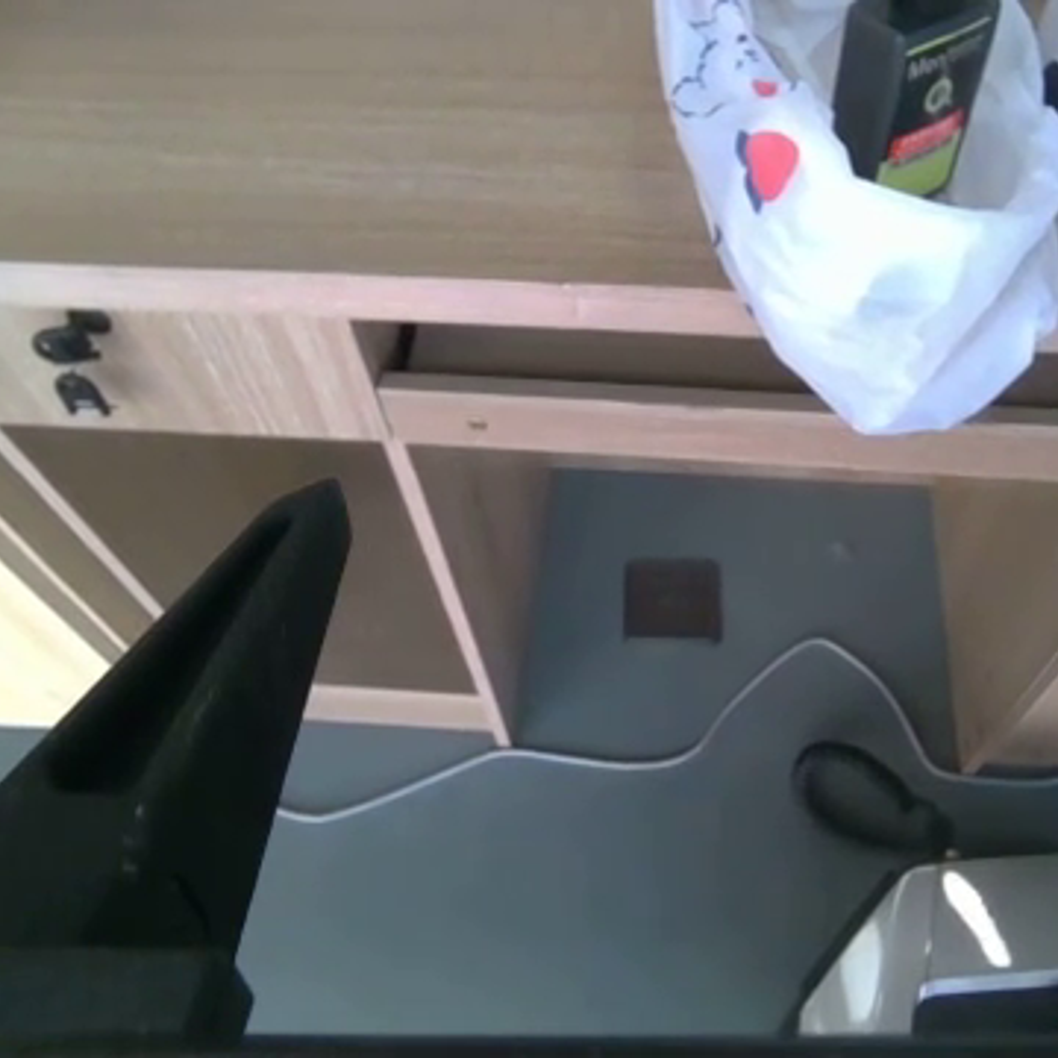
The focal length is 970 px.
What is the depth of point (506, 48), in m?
0.562
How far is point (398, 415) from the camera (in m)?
0.571
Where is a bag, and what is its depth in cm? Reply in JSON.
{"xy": [900, 289], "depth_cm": 35.7}
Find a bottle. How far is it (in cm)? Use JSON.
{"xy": [912, 60], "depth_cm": 40.5}
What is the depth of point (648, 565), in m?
1.190
